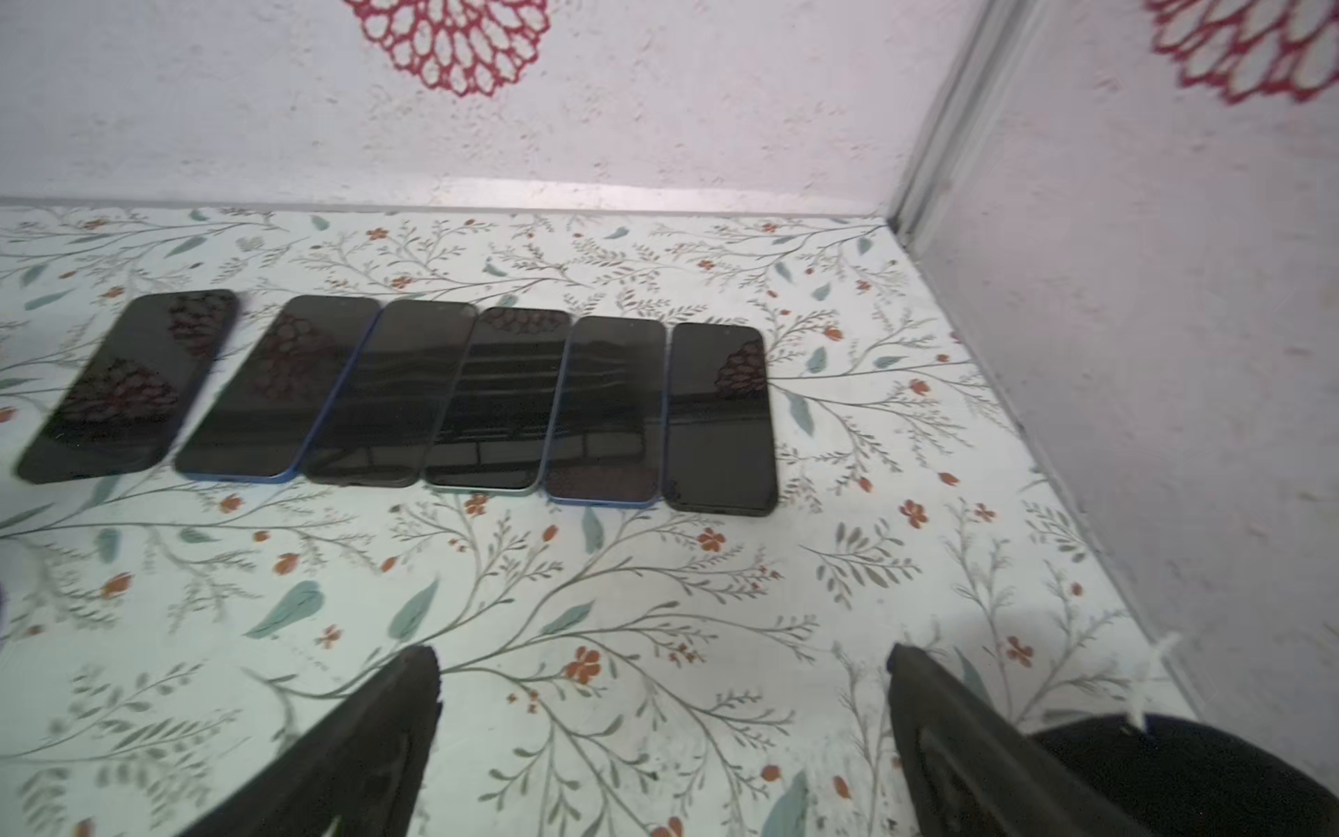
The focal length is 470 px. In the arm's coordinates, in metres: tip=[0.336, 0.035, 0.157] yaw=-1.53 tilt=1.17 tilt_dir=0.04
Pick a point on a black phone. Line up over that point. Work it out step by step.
Black phone: pixel (718, 431)
Going straight down, the gripper lands at: (653, 758)
Offset right in the image ≈ 0.042 m
Offset up in the image ≈ 0.165 m
Image right, in the arm's axes = (cos(yaw), sin(yaw)) = (cos(-1.53), sin(-1.53)) = (0.041, -0.999)
Image up, in the arm's axes = (-sin(yaw), cos(yaw)) = (0.999, 0.041)
Move = offset right × image right + offset up × image up = 0.042 × (0.041, -0.999) + 0.165 × (0.999, 0.041) = (0.167, -0.035) m
Goal = tip + move = (0.336, 0.035) + (0.167, -0.035) = (0.503, 0.000) m
Length of the move = √(0.167² + (-0.035)²) = 0.171 m
Lined up to begin with (within 0.02 m)? 0.171 ≥ 0.02, so no
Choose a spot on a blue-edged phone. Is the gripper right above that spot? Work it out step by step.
Blue-edged phone: pixel (607, 448)
Going straight down, the gripper lands at: (653, 758)
Offset right in the image ≈ -0.031 m
Offset up in the image ≈ 0.150 m
Image right, in the arm's axes = (cos(yaw), sin(yaw)) = (cos(-1.53), sin(-1.53)) = (0.041, -0.999)
Image up, in the arm's axes = (-sin(yaw), cos(yaw)) = (0.999, 0.041)
Move = offset right × image right + offset up × image up = -0.031 × (0.041, -0.999) + 0.150 × (0.999, 0.041) = (0.149, 0.037) m
Goal = tip + move = (0.336, 0.035) + (0.149, 0.037) = (0.485, 0.072) m
Length of the move = √(0.149² + 0.037²) = 0.154 m
Lined up (within 0.02 m)? 0.154 ≥ 0.02, so no
